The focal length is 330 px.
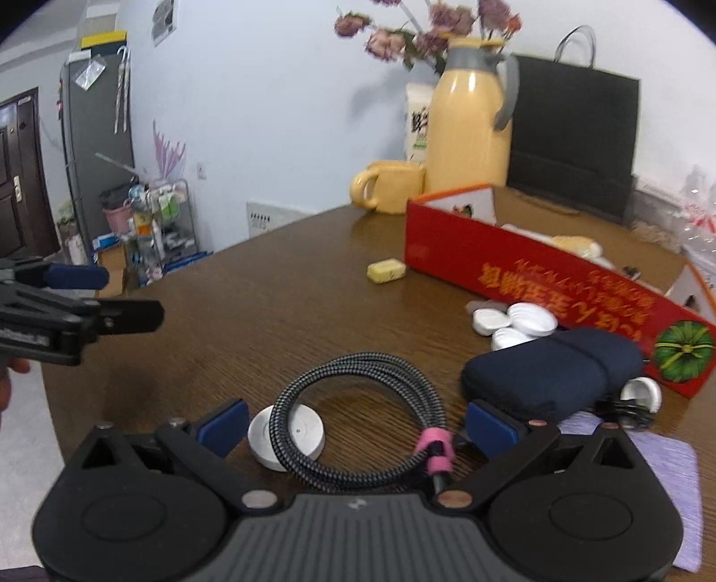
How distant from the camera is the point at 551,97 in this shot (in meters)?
0.414

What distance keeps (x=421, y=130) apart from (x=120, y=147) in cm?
245.8

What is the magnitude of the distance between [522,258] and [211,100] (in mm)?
1448

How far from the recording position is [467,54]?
14.36 inches

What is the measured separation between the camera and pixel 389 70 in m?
0.661

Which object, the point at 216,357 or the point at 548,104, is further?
the point at 548,104

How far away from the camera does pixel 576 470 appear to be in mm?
57

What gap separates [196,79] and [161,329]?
1.508 metres

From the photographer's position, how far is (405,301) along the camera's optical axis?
0.958 ft

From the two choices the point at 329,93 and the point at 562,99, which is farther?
the point at 329,93

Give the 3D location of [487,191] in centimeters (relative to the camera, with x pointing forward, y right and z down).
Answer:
(43.7, 18.9, -19.3)

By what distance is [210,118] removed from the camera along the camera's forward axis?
1148 millimetres

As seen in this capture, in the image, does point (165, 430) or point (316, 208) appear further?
point (316, 208)

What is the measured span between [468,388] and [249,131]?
1.238 m

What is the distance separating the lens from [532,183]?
0.514m

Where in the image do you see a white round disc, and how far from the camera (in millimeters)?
[304,432], 157 millimeters

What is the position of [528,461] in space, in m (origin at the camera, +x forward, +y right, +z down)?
(0.067, 0.040, 0.033)

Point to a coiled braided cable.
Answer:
(358, 417)

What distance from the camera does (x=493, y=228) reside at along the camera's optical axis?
0.254 metres
